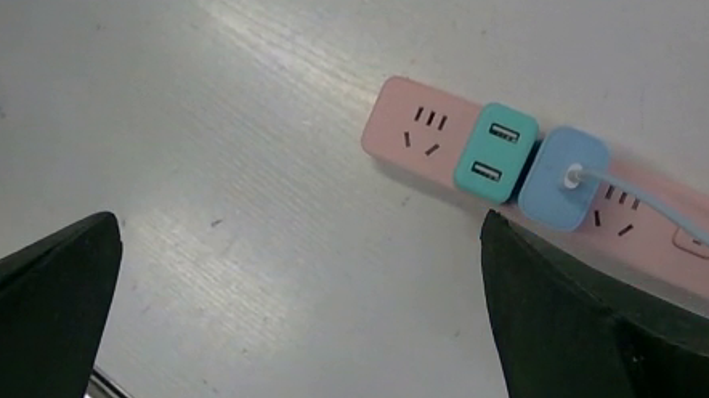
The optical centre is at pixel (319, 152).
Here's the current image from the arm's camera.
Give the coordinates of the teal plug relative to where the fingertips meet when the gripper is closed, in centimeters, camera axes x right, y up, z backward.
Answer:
(8.4, 2.4, -12.0)
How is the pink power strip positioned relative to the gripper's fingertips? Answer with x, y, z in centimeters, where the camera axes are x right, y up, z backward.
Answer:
(5.6, 3.0, -17.3)
